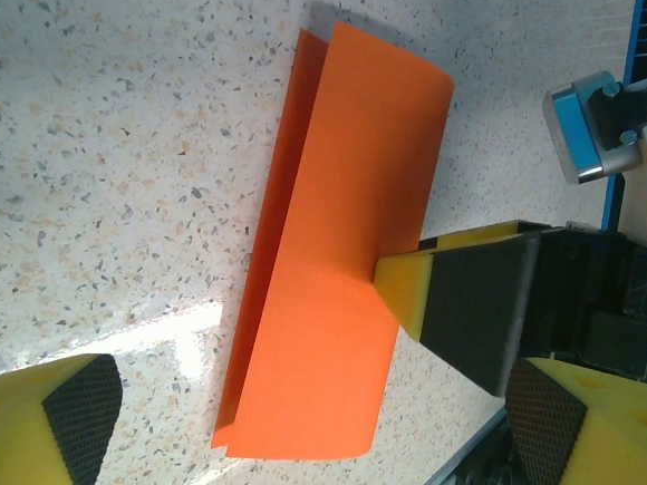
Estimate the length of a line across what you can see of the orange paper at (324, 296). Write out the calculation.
Actual size ≈ 20.1 cm
Endpoints: (289, 458), (381, 40)
Size in pixels = √((381 - 289)² + (458 - 40)²) = 428 px
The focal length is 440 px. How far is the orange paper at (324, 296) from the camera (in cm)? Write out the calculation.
Distance = focal length · actual size / size in pixels = 440 · 20.1 / 428 = 20.7 cm
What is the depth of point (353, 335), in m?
0.211
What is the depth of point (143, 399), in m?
0.166
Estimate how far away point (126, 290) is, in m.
0.155
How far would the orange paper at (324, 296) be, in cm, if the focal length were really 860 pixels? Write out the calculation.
Distance = focal length · actual size / size in pixels = 860 · 20.1 / 428 = 40.4 cm
